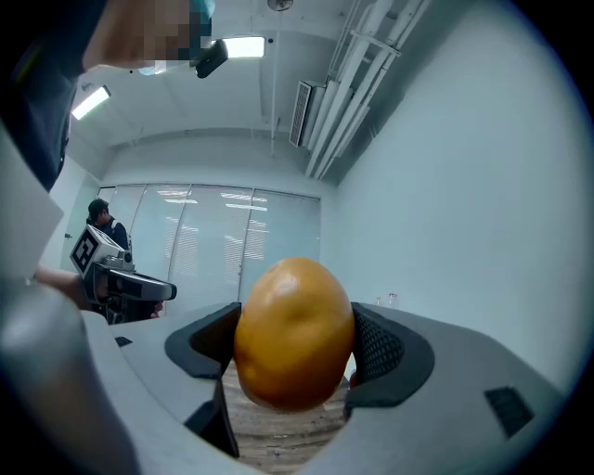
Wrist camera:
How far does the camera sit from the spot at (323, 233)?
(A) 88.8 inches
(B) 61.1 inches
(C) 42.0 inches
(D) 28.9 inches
(A) 88.8 inches
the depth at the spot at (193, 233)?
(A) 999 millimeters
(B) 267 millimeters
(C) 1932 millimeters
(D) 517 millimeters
(C) 1932 millimeters
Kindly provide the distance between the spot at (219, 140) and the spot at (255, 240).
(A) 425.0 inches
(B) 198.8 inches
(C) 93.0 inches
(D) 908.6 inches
(C) 93.0 inches
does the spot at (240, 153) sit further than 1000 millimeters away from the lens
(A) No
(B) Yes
(B) Yes
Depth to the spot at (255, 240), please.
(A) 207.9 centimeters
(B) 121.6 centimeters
(A) 207.9 centimeters
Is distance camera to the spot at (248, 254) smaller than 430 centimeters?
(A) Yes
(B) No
(A) Yes
